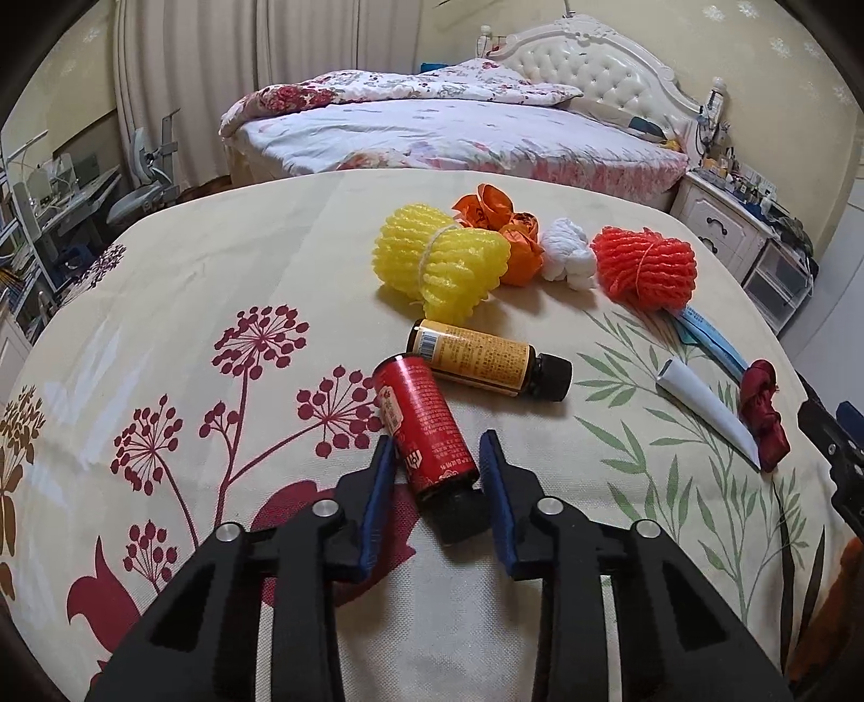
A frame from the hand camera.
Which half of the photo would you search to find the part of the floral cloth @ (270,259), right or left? Left.
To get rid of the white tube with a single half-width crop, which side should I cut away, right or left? Right.
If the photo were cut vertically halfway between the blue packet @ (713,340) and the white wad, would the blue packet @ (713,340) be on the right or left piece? Right.
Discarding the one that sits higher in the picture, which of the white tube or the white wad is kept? The white tube.
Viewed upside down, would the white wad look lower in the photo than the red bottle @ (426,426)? Yes.
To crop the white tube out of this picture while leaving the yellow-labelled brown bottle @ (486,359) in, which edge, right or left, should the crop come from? Right.
